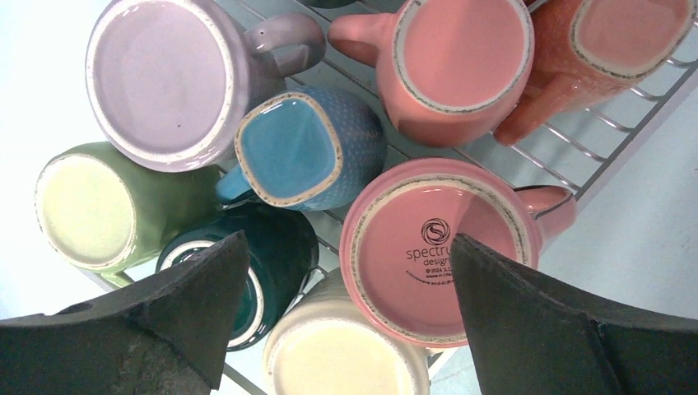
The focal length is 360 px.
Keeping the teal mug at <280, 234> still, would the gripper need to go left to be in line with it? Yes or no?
yes

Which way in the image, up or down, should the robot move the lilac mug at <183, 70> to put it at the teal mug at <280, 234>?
down

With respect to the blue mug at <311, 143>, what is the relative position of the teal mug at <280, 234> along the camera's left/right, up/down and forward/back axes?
left: 2.9 cm, down: 4.9 cm, forward: 7.1 cm

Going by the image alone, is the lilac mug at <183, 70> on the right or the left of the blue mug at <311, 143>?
left

